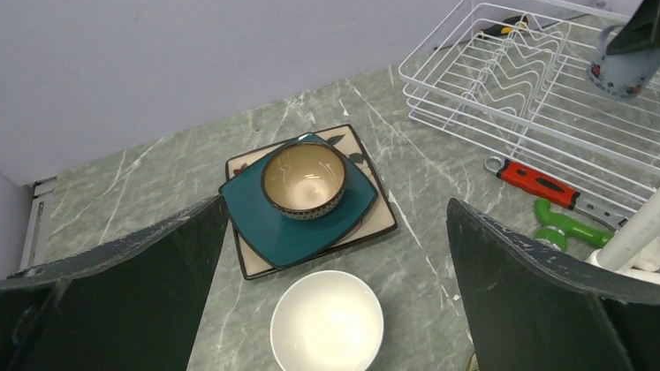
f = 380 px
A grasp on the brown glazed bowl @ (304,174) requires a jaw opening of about 10.9 cm.
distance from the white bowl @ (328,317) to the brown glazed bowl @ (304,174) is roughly 19.2 cm
